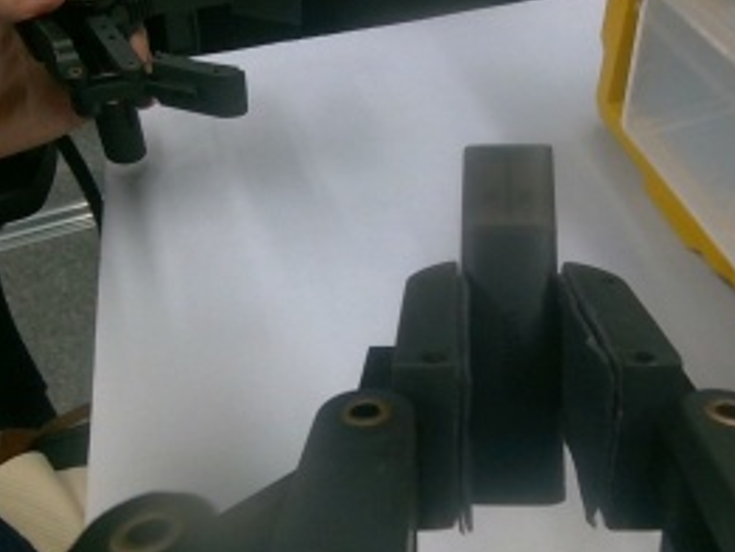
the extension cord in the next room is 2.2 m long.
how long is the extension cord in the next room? the extension cord is 2.2 m long.
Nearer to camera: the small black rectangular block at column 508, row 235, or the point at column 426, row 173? The small black rectangular block at column 508, row 235, I think.
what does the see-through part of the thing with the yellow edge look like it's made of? clear plastic
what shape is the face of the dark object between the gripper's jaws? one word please rectangular
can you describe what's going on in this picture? a dark gripper is over a plain white surface with a dark block between its jaws. at the upper left a hand is holding another dark mechanical part, and at the upper right there's part of a clear container with a yellow frame. some grey floor shows along the left side.
